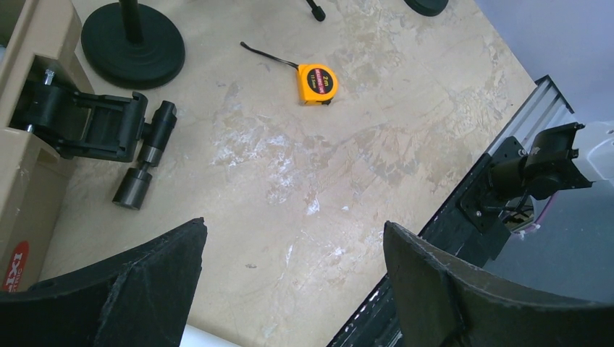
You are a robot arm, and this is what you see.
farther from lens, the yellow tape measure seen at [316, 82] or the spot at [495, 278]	the yellow tape measure seen at [316, 82]
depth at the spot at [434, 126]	52 cm
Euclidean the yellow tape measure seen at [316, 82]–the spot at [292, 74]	4 cm
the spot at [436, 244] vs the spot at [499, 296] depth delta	41 cm
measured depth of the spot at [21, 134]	18 cm
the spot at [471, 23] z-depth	61 cm
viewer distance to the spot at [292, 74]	45 cm
